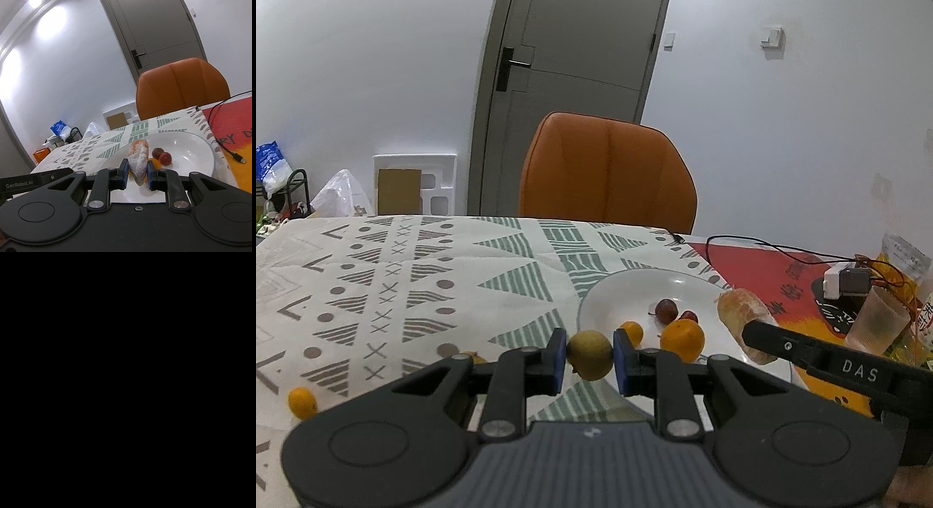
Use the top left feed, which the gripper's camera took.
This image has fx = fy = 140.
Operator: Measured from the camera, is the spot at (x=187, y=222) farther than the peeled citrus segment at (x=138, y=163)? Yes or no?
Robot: no
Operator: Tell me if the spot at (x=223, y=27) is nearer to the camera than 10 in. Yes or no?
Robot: no
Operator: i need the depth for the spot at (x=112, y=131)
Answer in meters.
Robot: 0.529
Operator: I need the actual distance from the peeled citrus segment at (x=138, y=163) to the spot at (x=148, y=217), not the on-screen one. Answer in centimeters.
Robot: 7.7
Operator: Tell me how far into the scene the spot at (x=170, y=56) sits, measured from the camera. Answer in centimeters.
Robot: 137.5
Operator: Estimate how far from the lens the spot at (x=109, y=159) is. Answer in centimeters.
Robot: 28.7
